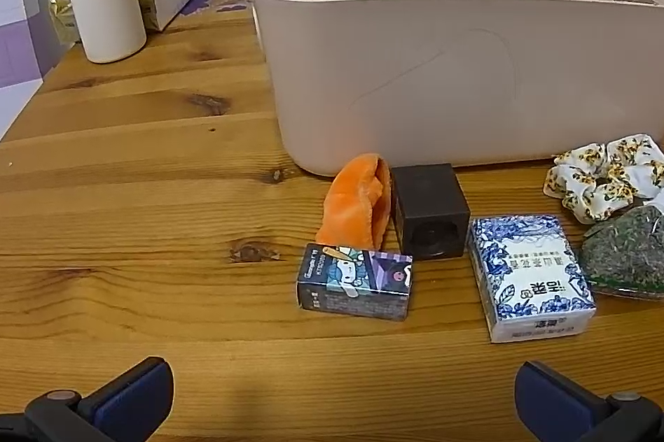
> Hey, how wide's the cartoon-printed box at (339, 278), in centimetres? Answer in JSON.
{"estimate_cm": 2.9}
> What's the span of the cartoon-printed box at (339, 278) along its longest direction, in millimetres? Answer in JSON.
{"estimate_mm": 48}
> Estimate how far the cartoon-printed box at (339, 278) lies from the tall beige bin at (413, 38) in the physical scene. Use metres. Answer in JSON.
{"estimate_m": 0.115}
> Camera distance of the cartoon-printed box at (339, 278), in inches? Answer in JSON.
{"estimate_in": 8.9}
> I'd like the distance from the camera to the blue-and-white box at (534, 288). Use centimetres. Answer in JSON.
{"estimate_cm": 21.8}
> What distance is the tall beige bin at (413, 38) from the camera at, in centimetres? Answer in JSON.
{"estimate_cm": 22.9}
